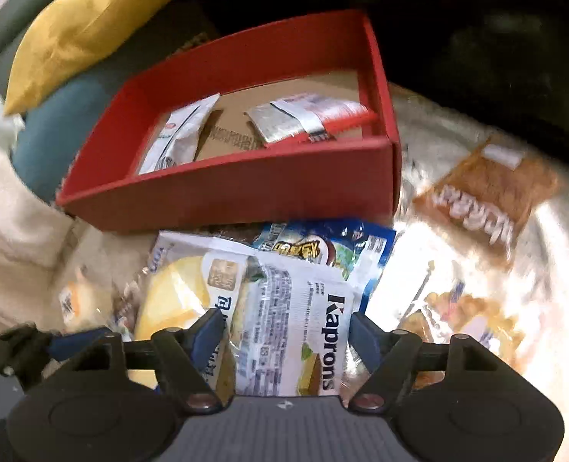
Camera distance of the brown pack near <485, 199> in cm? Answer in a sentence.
That's 14.6 cm.
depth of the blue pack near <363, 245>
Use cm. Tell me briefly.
Approximately 16.5 cm.
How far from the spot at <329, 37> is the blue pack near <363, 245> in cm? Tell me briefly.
20.2 cm or so.
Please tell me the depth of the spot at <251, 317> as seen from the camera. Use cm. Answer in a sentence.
That's 13.7 cm.
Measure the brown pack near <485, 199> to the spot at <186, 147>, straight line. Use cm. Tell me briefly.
24.1 cm
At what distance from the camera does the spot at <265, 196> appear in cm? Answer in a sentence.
The depth is 16.4 cm.
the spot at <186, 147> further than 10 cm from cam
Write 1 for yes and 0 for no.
1
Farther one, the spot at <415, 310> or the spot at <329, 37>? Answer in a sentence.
The spot at <329, 37> lies farther out.
